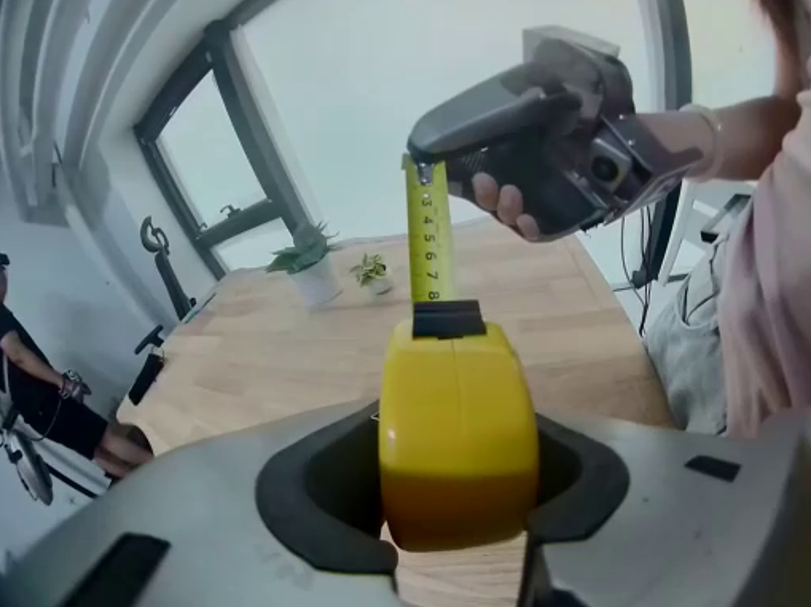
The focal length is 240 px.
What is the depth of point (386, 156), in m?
0.90
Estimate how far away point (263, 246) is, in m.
1.22
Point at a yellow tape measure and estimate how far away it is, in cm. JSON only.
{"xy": [429, 234], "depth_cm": 12.2}
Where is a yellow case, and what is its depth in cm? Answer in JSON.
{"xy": [458, 434], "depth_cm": 7.1}
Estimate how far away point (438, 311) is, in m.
0.10
